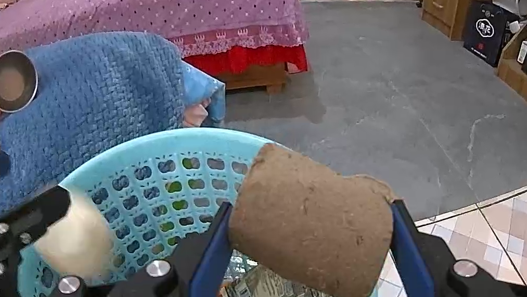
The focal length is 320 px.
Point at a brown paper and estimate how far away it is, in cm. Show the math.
Pixel: (319, 227)
Edge pixels: (238, 192), (387, 251)
Size in pixels = √((387 − 238)² + (251 − 192)²) = 160 px
Physical size ≈ 5.6 cm
Depth = focal length × physical size / size in pixels = 320 × 5.6 / 160 = 11.2 cm
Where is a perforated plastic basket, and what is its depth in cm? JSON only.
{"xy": [159, 188], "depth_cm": 27.1}
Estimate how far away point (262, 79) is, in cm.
119.2
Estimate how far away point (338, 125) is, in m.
1.11
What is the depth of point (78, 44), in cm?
40.7
